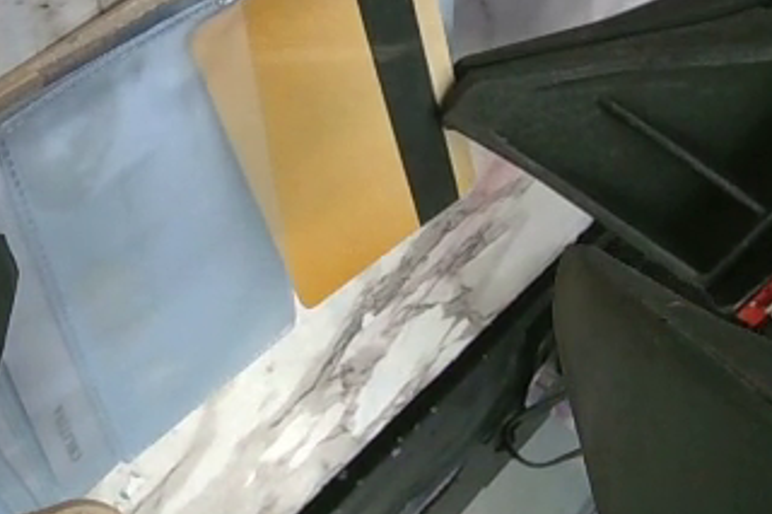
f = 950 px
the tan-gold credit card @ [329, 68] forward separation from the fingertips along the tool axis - 2 in
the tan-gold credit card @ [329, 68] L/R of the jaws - right
